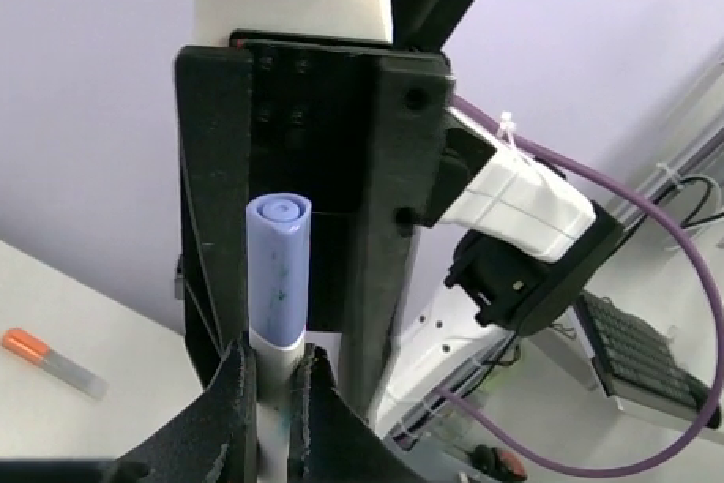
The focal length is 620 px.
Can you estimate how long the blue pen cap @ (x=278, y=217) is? 33 millimeters
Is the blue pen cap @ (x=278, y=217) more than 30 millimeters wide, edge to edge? no
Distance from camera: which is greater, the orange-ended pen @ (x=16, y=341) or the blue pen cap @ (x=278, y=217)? the orange-ended pen
